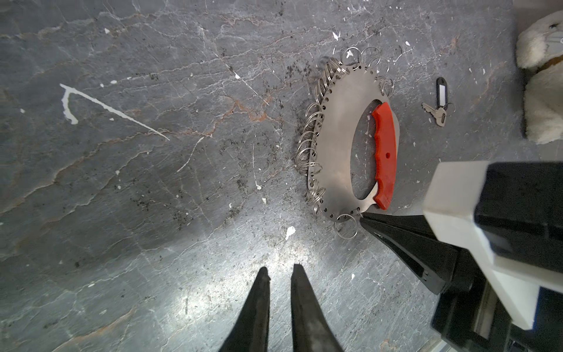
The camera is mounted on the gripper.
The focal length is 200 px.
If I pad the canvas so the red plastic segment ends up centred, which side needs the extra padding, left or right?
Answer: right
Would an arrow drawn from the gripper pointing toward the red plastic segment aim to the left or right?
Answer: right
